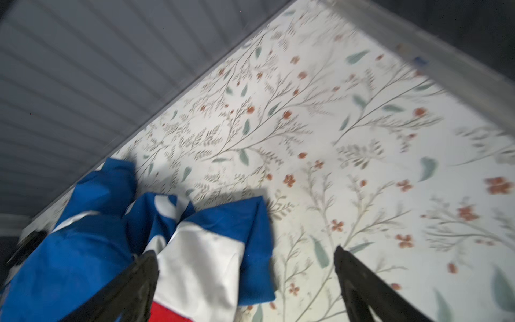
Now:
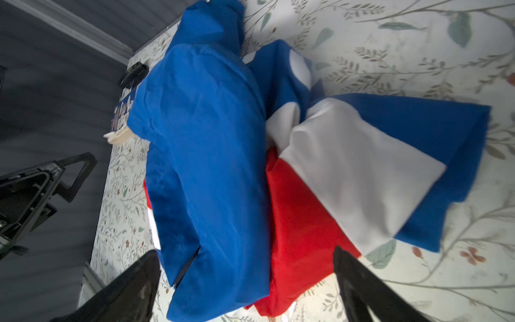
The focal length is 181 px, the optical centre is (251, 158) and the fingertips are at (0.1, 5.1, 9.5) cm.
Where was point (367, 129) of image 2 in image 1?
[205, 236]
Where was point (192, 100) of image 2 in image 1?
[64, 274]
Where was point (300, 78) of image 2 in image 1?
[165, 214]
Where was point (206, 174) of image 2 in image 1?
out of view
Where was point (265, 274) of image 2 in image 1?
out of view
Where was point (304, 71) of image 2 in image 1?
[169, 207]
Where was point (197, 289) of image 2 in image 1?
out of view
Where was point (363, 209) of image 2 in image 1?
[206, 298]
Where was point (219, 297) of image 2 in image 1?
out of view
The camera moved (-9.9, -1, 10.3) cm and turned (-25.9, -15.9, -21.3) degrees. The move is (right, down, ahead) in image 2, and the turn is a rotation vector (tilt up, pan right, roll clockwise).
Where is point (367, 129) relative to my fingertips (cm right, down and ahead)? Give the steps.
Same point in image 1: (205, 236)
Lens distortion: small
Without the rotation = (205, 236) rotated by (25.9, 15.9, 21.3) degrees = (249, 139)
Shift in x = 249 - 367 = -118 px
Pixels from centre = 249 - 251 = -2 px
Depth = (focal length * move right - pixels from centre * move ahead) / shift = (181 * (-9.9) - (-2) * 10.3) / (-118) = (-1791.9 - (-20.6)) / (-118) = -1771.3 / (-118) = 15.0 cm
Right of the camera = (x - centre x) * depth / focal length = (367 - 251) * 15.0 / 181 = 9.6 cm
Down from the camera = (y - centre y) * depth / focal length = (129 - 158) * 15.0 / 181 = -2.4 cm
From the fingertips = (right, down, depth) - fingertips = (9.6, -2.4, 15.0) - (0.1, 5.1, 9.5) = (9.5, -7.5, 5.5) cm
Between the fingers? no
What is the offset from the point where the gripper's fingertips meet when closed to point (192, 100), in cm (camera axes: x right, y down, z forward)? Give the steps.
Same point in image 1: (64, 274)
Lens distortion: small
Without the rotation = (64, 274) rotated by (25.9, 15.9, 21.3) degrees = (148, 124)
Shift in x = 148 - 192 = -44 px
Pixels from centre = 148 - 251 = -103 px
Depth = (focal length * move right - pixels from centre * move ahead) / shift = (181 * (-9.9) - (-103) * 10.3) / (-44) = (-1791.9 - (-1060.9)) / (-44) = -731 / (-44) = 16.6 cm
Right of the camera ≈ -5.3 cm
Down from the camera ≈ -5.0 cm
From the fingertips = (right, down, depth) - fingertips = (-5.3, -5.0, 16.6) - (0.1, 5.1, 9.5) = (-5.4, -10.1, 7.1) cm
Between the fingers? no
